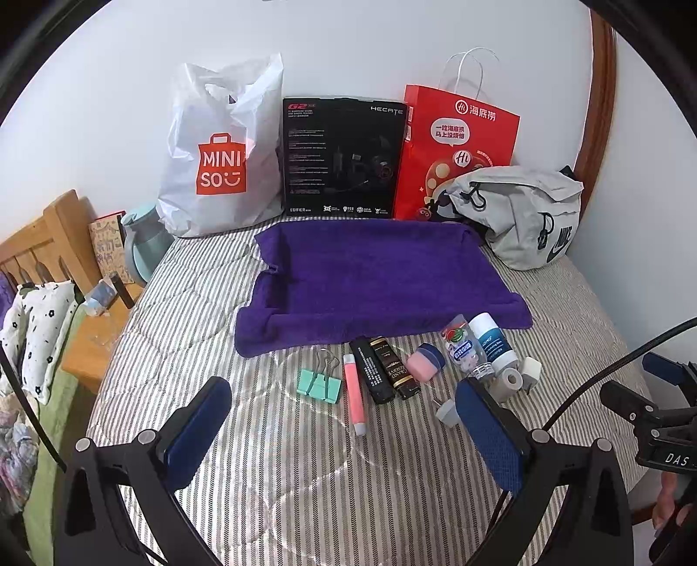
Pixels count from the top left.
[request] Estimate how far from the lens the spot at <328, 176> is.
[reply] It's roughly 447 millimeters from the lens.
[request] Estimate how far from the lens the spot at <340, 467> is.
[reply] It's roughly 207 millimeters from the lens.
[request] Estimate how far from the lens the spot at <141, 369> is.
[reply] It's roughly 255 millimeters from the lens.
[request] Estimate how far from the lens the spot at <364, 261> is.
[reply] It's roughly 404 millimeters from the lens.
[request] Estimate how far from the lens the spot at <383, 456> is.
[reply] It's roughly 215 millimeters from the lens.
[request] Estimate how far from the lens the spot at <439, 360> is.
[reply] It's roughly 273 millimeters from the lens.
